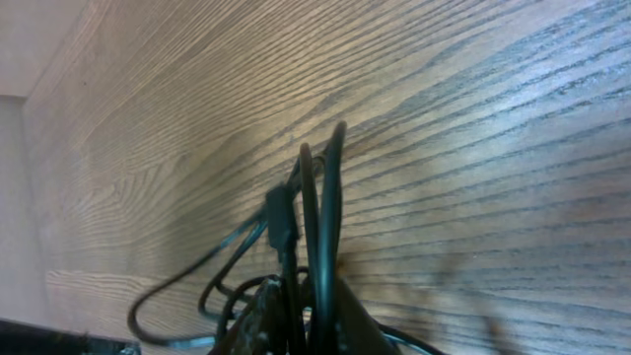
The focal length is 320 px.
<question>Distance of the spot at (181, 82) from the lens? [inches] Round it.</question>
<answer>12 inches</answer>
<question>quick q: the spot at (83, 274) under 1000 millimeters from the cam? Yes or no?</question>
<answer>Yes</answer>
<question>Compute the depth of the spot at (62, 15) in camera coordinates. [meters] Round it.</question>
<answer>0.47 meters</answer>
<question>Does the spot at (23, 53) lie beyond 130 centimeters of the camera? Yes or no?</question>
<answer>No</answer>
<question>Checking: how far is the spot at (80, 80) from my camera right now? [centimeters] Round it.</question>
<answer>48 centimeters</answer>
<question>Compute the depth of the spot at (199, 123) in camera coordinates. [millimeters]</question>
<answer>289 millimeters</answer>
